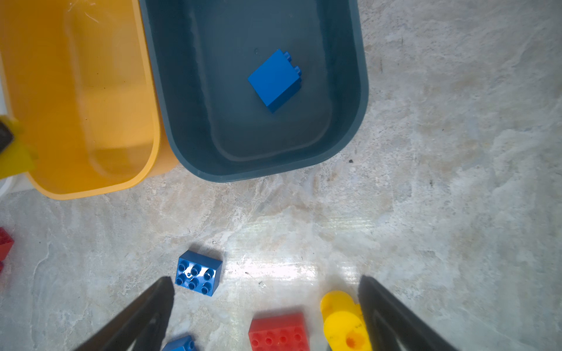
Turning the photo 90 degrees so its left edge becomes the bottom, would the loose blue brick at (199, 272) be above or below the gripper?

Below.

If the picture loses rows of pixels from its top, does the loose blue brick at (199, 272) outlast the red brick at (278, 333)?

No.

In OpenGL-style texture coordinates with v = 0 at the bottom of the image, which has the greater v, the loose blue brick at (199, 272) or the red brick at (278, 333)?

The loose blue brick.

